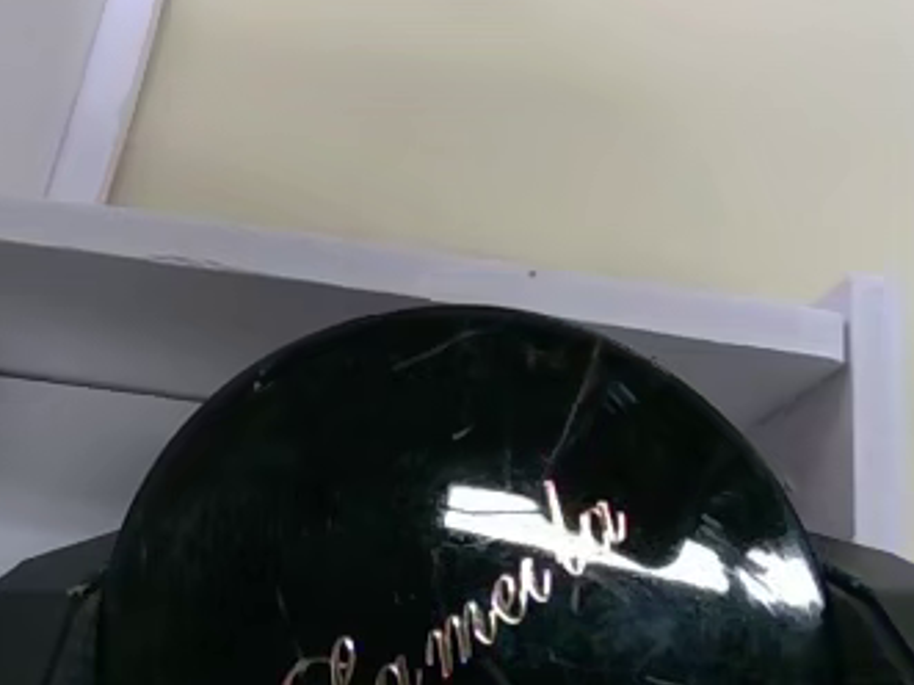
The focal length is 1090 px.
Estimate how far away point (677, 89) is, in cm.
16.5
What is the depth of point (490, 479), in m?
0.076
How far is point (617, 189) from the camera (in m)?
0.160
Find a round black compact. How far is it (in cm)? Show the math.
Position in the image: (462, 639)
Opposite edges: (100, 669), (829, 669)
Span in the image = 829 - 100 = 729 px
Actual span: about 4.9 cm
Distance = focal length * actual span / span in the image = 1090 * 4.9 / 729 = 7.3 cm
